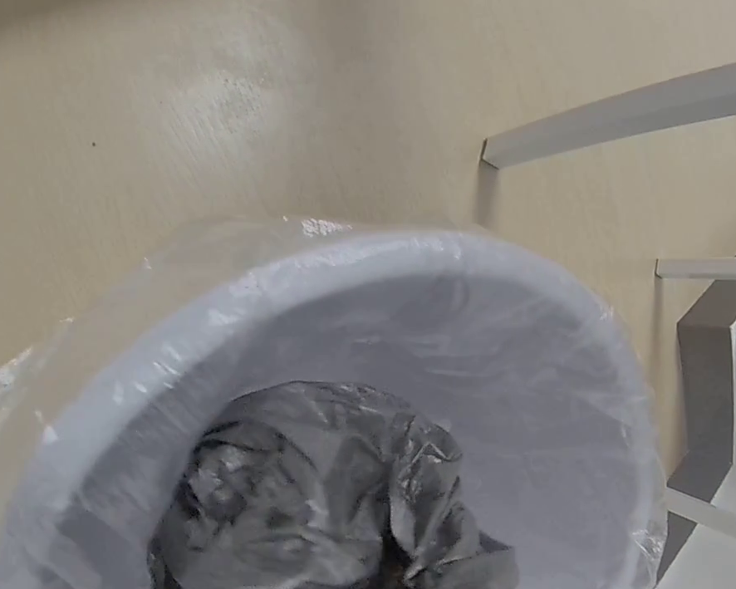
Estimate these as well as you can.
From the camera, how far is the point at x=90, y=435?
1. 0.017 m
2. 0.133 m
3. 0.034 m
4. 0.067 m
4.
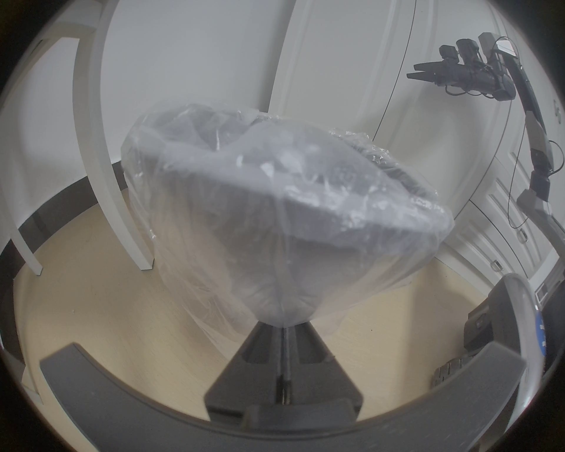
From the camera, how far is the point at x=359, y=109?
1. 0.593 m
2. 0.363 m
2.
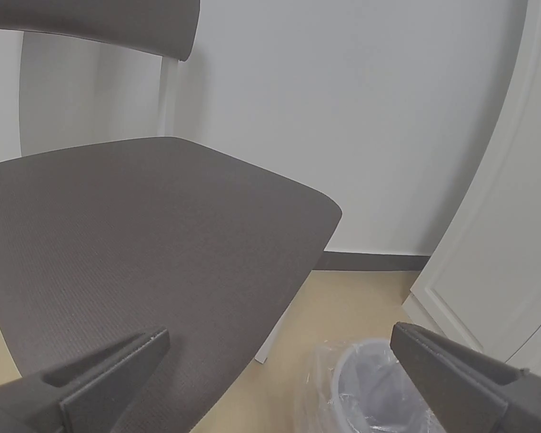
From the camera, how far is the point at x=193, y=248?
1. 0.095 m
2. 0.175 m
2.
